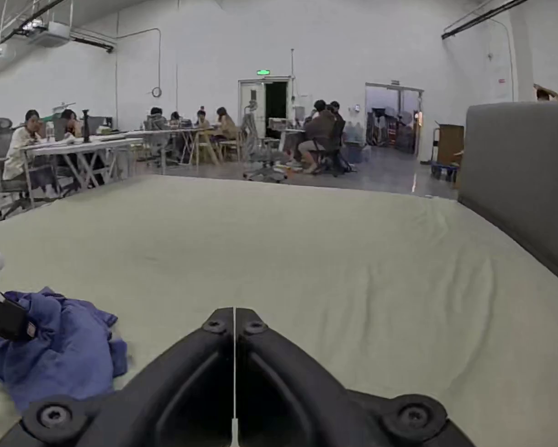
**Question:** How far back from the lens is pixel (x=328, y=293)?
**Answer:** 519 mm

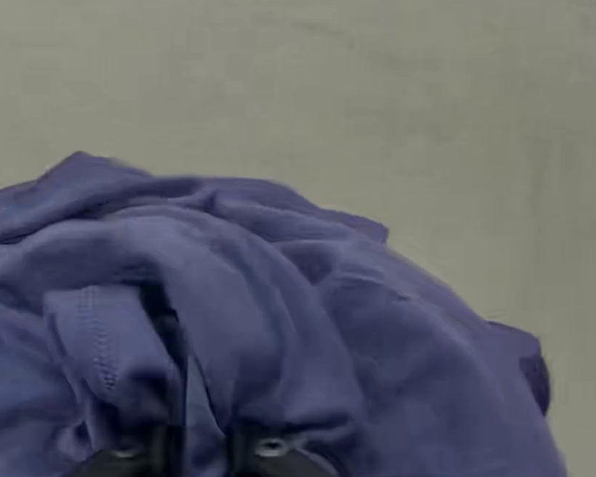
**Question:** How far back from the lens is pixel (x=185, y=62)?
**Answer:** 287 mm

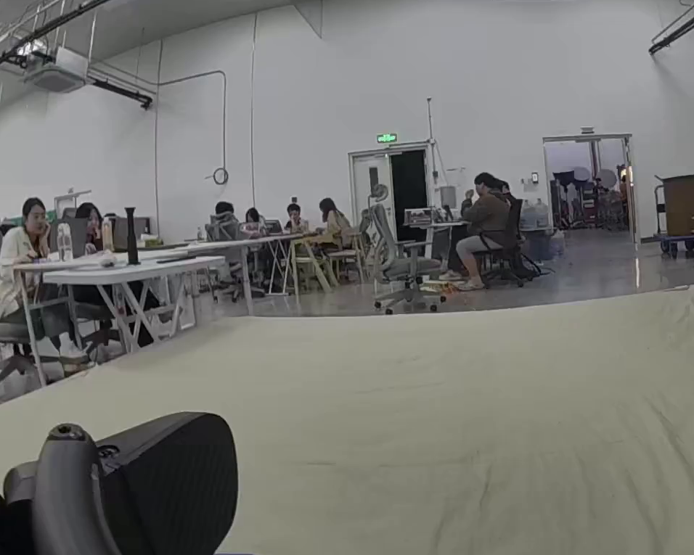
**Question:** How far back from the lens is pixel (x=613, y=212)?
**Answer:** 6412 mm

